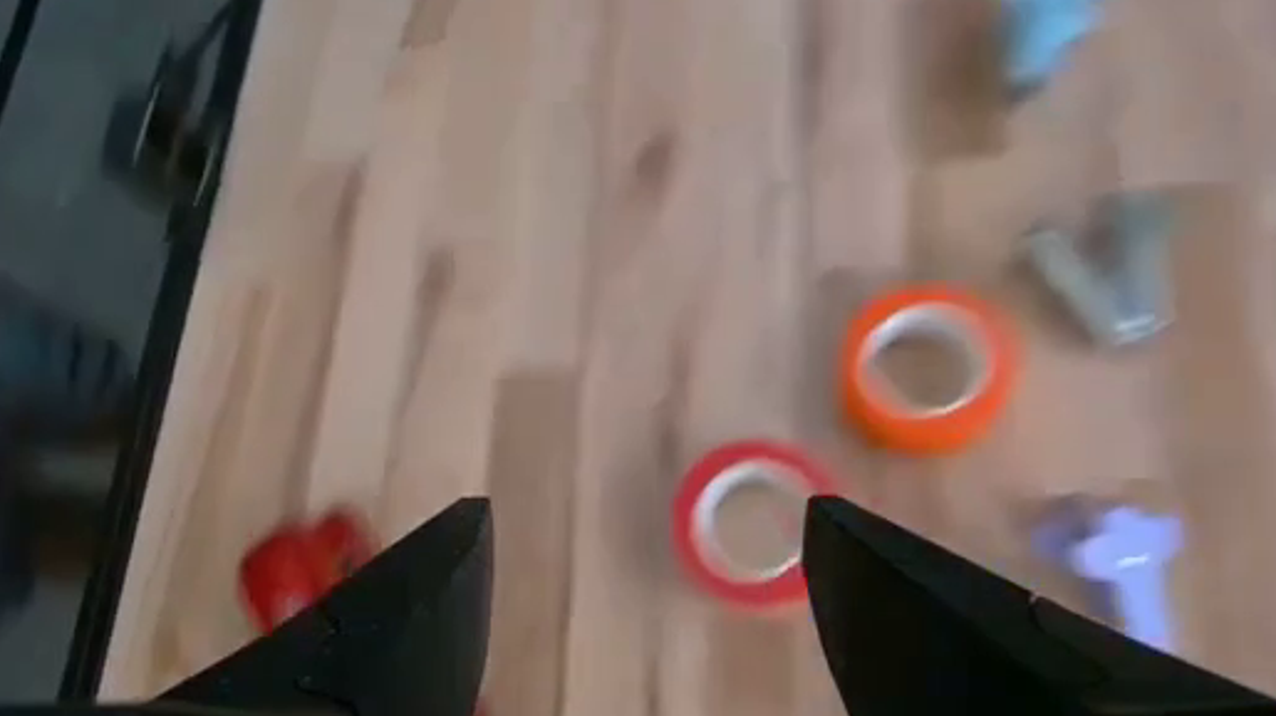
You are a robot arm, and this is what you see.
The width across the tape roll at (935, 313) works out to 5.9 cm.
